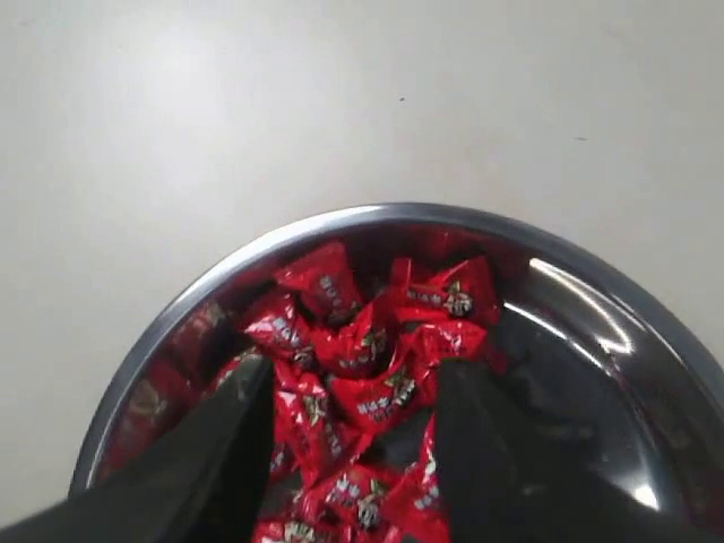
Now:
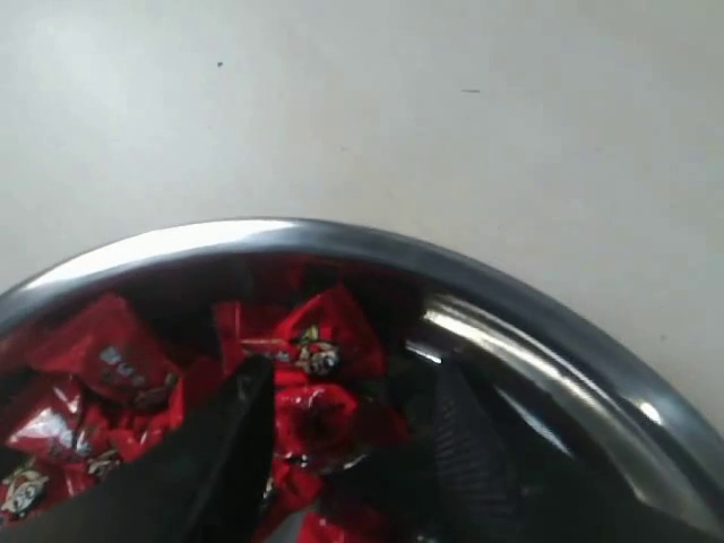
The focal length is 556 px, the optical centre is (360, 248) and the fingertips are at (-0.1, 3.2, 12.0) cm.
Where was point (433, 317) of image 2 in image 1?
[535, 287]
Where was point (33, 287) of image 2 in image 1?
[288, 230]
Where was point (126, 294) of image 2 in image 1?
[344, 242]
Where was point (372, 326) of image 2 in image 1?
[494, 288]
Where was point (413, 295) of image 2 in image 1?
[525, 270]
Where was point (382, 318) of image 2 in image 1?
[501, 284]
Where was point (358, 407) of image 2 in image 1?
[486, 335]
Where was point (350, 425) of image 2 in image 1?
[476, 349]
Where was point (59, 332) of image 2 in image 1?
[297, 262]
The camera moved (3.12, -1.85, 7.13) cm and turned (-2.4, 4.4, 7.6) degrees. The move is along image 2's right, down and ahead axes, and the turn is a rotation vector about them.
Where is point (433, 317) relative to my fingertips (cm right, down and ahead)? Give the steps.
In image 1: (535, 287)
Lens distortion: small
With the camera's turn undone = (535, 287) rotated by (2.4, -4.4, -7.6) degrees = (491, 243)
Shift in y = 243 - 317 = -74 px
Pixels from centre = 243 - 248 = -5 px
Depth = (focal length * move down - pixels from centre * move ahead) / shift = (556 * (-1.85) - (-5) * 7.13) / (-74) = (-1028.6 - (-35.65)) / (-74) = -992.95 / (-74) = 13.4 cm
Right of the camera = (x - centre x) * depth / focal length = (433 - 360) * 13.4 / 556 = 1.8 cm
Down from the camera = (y - centre y) * depth / focal length = (317 - 248) * 13.4 / 556 = 1.7 cm
Offset = (right, down, depth) - fingertips = (1.8, 1.7, 13.4) - (-0.1, 3.2, 12.0) = (1.9, -1.5, 1.4) cm
Between the fingers? no
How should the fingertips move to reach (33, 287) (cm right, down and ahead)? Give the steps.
In image 1: (288, 230)
Lens distortion: small
With the camera's turn undone = (288, 230) rotated by (2.4, -4.4, -7.6) degrees = (241, 219)
Shift in x = 241 - 33 = 208 px
Pixels from centre = 241 - 360 = -119 px
Depth = (focal length * move right - pixels from centre * move ahead) / shift = (556 * 3.12 - (-119) * 7.13) / 208 = (1734.72 - (-848.47)) / 208 = 2583.19 / 208 = 12.4 cm
Right of the camera = (x - centre x) * depth / focal length = (33 - 360) * 12.4 / 556 = -7.3 cm
Down from the camera = (y - centre y) * depth / focal length = (287 - 248) * 12.4 / 556 = 0.9 cm
Offset = (right, down, depth) - fingertips = (-7.3, 0.9, 12.4) - (-0.1, 3.2, 12.0) = (-7.2, -2.3, 0.4) cm
Between the fingers? no
